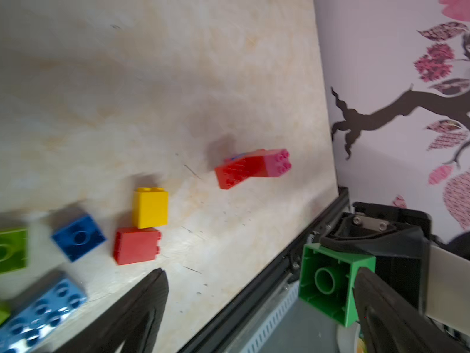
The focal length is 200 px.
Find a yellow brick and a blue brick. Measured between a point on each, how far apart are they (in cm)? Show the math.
Yellow brick: pixel (151, 197), depth ~ 23.3 cm
Blue brick: pixel (80, 236), depth ~ 19.6 cm
Offset in the image plane ~ 5.9 cm
Depth offset = 23.3 - 19.6 = 3.7 cm
Straight-line distance = sqrt(offset in the image plane**2 + depth offset**2) = sqrt(5.9**2 + 3.7**2) = 7.0 cm
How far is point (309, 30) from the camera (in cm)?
58.3
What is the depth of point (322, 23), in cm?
68.3
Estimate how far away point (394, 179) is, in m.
0.656
